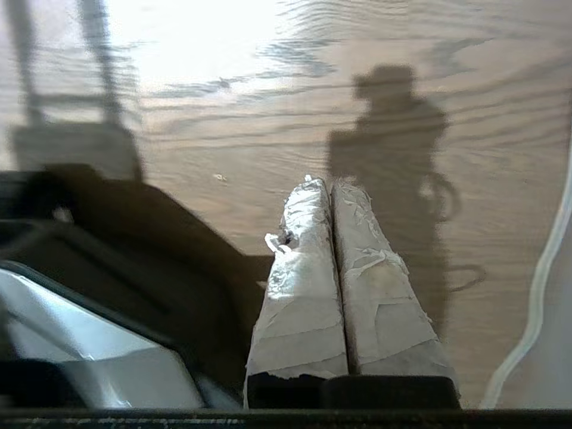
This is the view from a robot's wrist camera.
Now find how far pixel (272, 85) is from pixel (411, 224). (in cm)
approx 27.7 cm
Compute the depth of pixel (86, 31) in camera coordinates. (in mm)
Around 460 mm.
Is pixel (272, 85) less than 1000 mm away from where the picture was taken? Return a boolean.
True
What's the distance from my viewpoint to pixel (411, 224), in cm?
The depth is 56.1 cm.
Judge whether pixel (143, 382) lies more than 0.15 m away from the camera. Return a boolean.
True
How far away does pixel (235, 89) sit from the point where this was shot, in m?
That's 0.485 m.
